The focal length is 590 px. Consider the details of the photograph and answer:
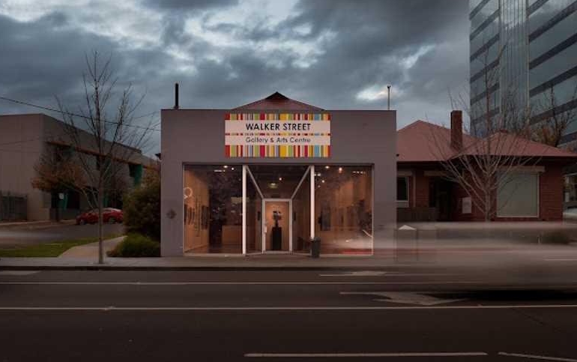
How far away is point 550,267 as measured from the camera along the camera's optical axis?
459 inches

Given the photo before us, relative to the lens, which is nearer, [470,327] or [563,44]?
[470,327]

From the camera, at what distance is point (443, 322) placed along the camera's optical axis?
29.4ft

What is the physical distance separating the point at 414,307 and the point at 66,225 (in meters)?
39.3

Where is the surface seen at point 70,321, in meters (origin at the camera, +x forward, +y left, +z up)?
(8.88, 3.34, -2.15)

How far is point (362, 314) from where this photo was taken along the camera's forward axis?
963cm

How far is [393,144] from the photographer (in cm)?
2130

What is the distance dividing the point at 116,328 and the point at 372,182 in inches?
568

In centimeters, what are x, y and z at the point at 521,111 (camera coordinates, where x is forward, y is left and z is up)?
(4156, -1643, 490)

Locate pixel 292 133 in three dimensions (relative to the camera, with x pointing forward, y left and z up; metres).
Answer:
(21.17, -0.15, 1.73)

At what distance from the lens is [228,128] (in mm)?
21038

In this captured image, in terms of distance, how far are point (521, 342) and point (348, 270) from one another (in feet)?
33.1

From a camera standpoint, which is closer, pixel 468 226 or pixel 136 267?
pixel 468 226

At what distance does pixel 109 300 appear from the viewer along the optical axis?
36.3ft

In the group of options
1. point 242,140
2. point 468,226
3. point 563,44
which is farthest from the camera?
point 563,44

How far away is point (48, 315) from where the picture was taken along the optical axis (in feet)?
30.5

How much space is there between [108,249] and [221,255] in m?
4.95

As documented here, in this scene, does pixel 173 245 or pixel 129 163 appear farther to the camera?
pixel 129 163

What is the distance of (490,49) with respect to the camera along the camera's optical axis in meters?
62.9

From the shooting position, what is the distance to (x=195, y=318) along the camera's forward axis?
919cm

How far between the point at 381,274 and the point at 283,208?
7291 mm

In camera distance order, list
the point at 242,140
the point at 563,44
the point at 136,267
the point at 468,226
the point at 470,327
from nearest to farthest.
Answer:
the point at 470,327 < the point at 468,226 < the point at 136,267 < the point at 242,140 < the point at 563,44

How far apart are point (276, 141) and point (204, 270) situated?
18.8ft
